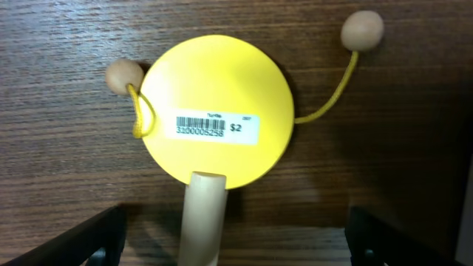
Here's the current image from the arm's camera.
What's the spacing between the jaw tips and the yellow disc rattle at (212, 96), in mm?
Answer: Around 50 mm
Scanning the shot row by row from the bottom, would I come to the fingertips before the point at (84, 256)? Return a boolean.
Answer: False
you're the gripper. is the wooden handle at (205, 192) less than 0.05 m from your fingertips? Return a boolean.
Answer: True
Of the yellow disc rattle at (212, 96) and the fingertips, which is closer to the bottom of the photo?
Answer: The fingertips
